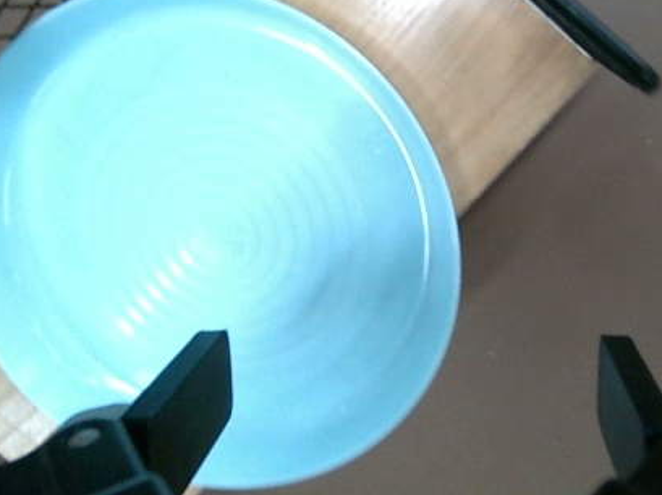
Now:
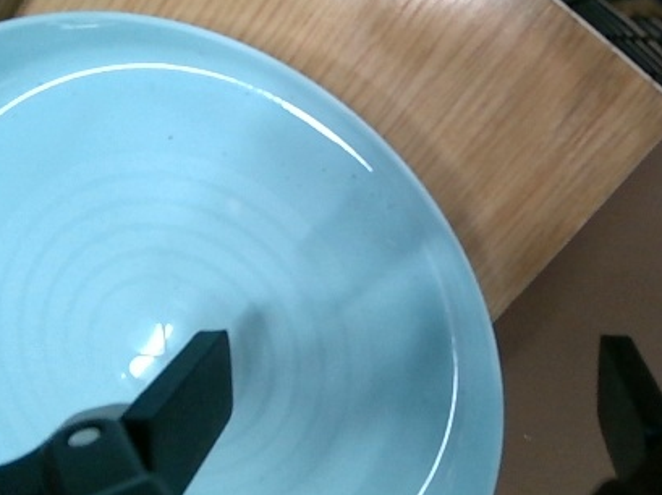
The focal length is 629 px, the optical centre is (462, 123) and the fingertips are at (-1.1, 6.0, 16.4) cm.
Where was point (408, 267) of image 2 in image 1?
[397, 176]
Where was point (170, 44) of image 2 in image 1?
[230, 5]
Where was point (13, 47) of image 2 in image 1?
[115, 4]
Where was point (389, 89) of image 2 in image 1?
[387, 44]
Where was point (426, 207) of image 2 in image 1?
[413, 130]
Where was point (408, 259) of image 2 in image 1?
[397, 170]
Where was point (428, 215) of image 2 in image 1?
[413, 136]
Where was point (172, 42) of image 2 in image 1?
[231, 3]
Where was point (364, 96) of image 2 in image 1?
[370, 48]
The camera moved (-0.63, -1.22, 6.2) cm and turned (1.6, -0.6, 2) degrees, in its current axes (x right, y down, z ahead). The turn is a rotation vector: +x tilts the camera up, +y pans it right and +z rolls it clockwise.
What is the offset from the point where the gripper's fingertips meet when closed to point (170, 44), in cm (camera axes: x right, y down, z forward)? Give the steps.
Same point in image 1: (230, 5)
Lens distortion: small
Without the rotation = (230, 5) rotated by (-1.6, 0.6, -2) degrees = (235, 31)
Parallax in x = 235 - 170 = 65 px
Pixels from centre = 235 - 462 = -227 px
Depth = (focal length * move right - pixels from centre * move ahead) / parallax = (629 * (-0.63) - (-227) * 6.2) / 65 = (-396.27 - (-1407.4)) / 65 = 1011.13 / 65 = 15.6 cm
Right of the camera = (x - centre x) * depth / focal length = (170 - 462) * 15.6 / 629 = -7.2 cm
Down from the camera = (y - centre y) * depth / focal length = (44 - 123) * 15.6 / 629 = -2.0 cm
Offset = (right, down, depth) - fingertips = (-7.2, -2.0, 15.6) - (-1.1, 6.0, 16.4) = (-6.1, -8.0, -0.8) cm
Between the fingers? no
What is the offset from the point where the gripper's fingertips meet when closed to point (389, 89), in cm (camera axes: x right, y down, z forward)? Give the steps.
Same point in image 1: (387, 44)
Lens distortion: small
Without the rotation = (387, 44) rotated by (-1.6, 0.6, -2) degrees = (391, 64)
Parallax in y = 64 - 89 = -25 px
Pixels from centre = 64 - 123 = -59 px
Depth = (focal length * move down - pixels from centre * move ahead) / parallax = (629 * (-1.22) - (-59) * 6.2) / (-25) = (-767.38 - (-365.8)) / (-25) = -401.58 / (-25) = 16.1 cm
Right of the camera = (x - centre x) * depth / focal length = (389 - 462) * 16.1 / 629 = -1.9 cm
Down from the camera = (y - centre y) * depth / focal length = (89 - 123) * 16.1 / 629 = -0.9 cm
Offset = (right, down, depth) - fingertips = (-1.9, -0.9, 16.1) - (-1.1, 6.0, 16.4) = (-0.8, -6.9, -0.3) cm
Between the fingers? no
